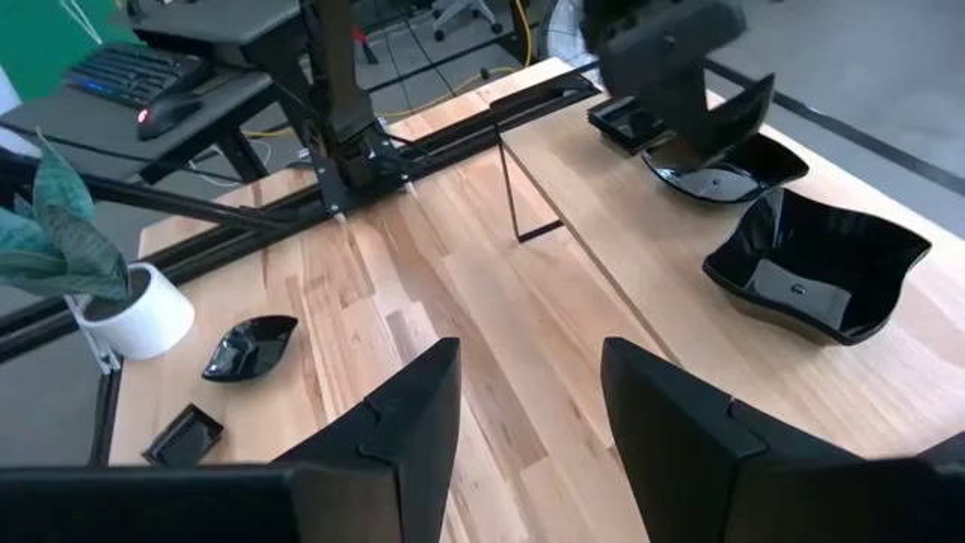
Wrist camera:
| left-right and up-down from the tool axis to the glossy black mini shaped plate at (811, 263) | 7.4 inches to the right; 1.8 inches down |
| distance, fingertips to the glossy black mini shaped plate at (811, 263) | 10.6 inches |
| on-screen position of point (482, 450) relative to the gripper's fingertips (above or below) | below |
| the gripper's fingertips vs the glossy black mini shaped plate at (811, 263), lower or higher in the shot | lower |
